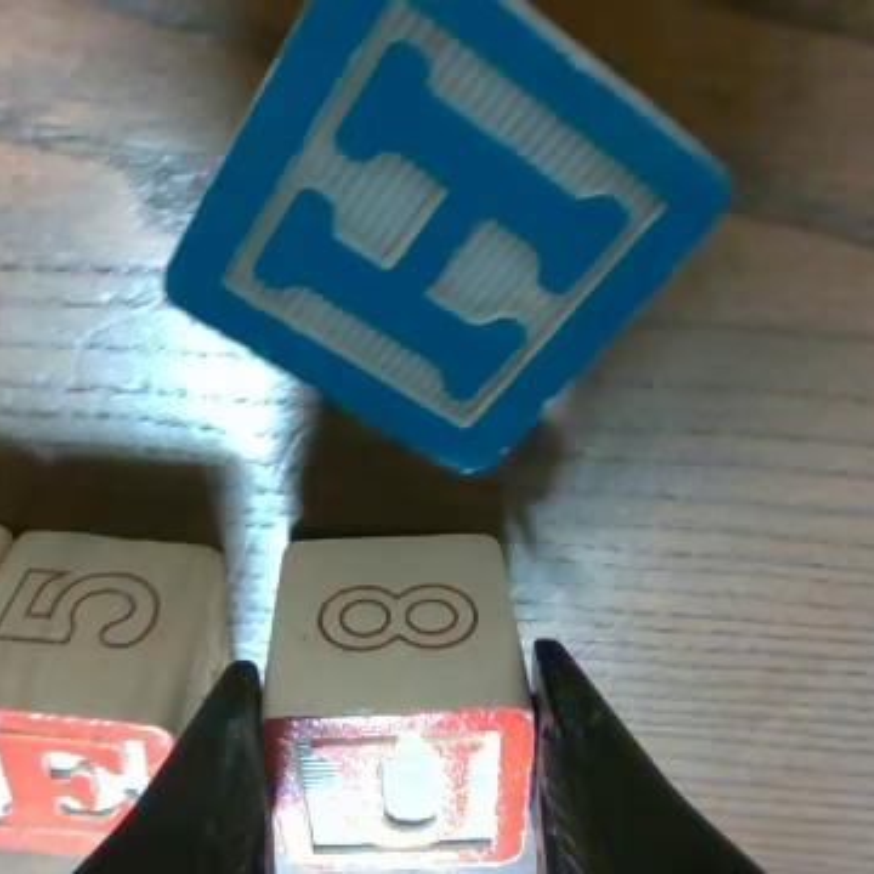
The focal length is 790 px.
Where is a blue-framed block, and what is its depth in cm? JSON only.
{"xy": [464, 202], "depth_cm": 5.3}
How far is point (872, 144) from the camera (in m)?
0.078
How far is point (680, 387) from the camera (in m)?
0.095
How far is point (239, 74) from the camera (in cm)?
7.8
